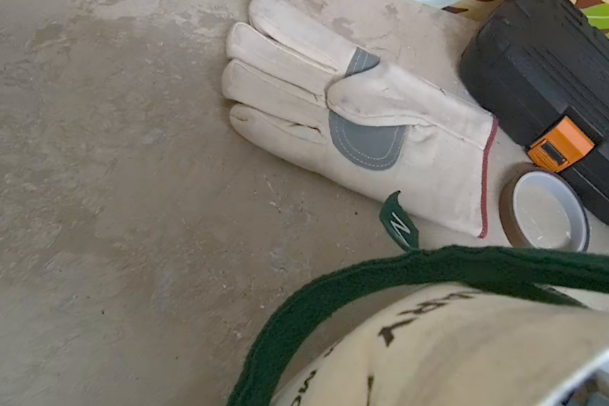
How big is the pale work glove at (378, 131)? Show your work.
Physical size: about 24.2 cm
Endpoints: (227, 49), (484, 189)
Apparent size = sqrt((484 - 227)^2 + (189 - 49)^2) = 293 px
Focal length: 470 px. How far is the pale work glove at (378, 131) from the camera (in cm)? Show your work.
Distance from the camera = focal length * physical size / apparent size = 470 * 24.2 / 293 = 38.8 cm
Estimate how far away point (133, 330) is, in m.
0.284
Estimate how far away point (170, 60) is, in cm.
36.0
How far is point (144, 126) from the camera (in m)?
0.333
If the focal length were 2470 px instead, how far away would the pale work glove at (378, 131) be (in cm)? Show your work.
Distance from the camera = focal length * physical size / apparent size = 2470 * 24.2 / 293 = 204.0 cm
